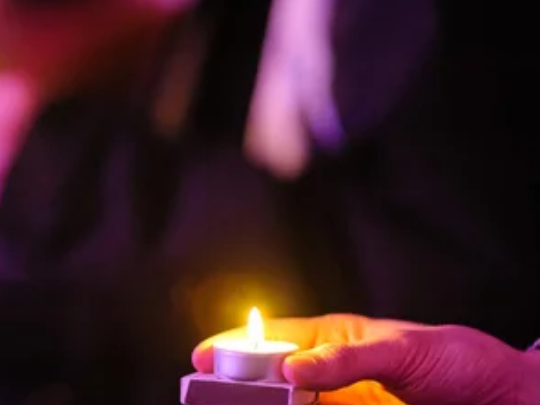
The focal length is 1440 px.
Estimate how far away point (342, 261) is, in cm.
96.2
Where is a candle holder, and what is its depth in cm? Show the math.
Pixel: (247, 376)
Edges: (179, 382), (312, 391)
Apparent span = sqrt((312 - 179)^2 + (391 - 382)^2) = 133 px
Actual span ≈ 6.0 cm
Distance from the camera = focal length * actual span / apparent span = 1440 * 6.0 / 133 = 65.0 cm
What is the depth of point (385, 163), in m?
0.93
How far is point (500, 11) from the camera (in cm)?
89.9
